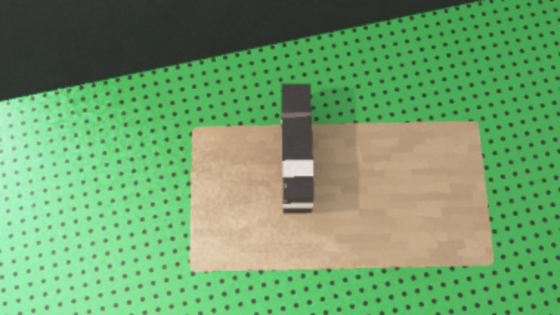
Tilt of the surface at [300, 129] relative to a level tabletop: 0 degrees
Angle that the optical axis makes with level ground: 71 degrees
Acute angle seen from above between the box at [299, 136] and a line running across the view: 89 degrees
